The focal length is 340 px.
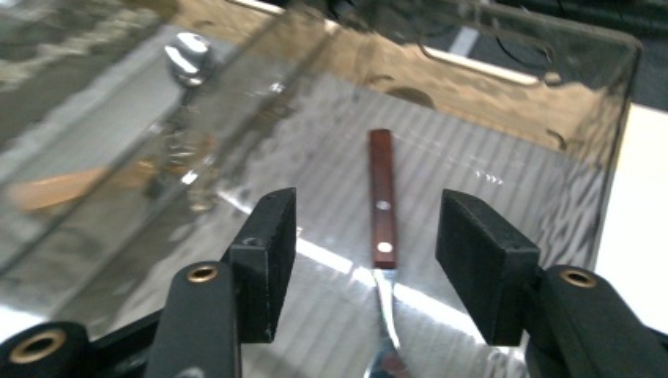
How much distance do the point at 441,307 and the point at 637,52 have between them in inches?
6.65

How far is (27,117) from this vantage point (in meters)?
0.276

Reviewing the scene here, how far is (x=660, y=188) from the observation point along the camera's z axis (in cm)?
21.8

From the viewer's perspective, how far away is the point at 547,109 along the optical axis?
0.744 feet

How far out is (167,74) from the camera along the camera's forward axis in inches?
11.59

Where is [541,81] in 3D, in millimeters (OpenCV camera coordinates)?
(132, -69, 216)

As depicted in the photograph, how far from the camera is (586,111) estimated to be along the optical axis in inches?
8.42

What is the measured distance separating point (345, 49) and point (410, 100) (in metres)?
0.064

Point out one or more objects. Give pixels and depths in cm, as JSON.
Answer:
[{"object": "wood-handled knife", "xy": [382, 213], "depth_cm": 21.1}]

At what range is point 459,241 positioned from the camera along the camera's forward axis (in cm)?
8.9

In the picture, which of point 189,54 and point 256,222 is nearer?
point 256,222

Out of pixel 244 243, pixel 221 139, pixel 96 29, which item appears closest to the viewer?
pixel 244 243

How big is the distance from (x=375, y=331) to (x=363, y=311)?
0.012 meters

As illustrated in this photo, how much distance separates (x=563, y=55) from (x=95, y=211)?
10.31 inches

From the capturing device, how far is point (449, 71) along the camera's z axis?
0.247 m

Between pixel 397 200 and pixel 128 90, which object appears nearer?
pixel 397 200

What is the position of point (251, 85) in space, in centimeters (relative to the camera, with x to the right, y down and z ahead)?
(-5.1, -6.4, 21.1)

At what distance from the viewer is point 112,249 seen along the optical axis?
17.0 cm
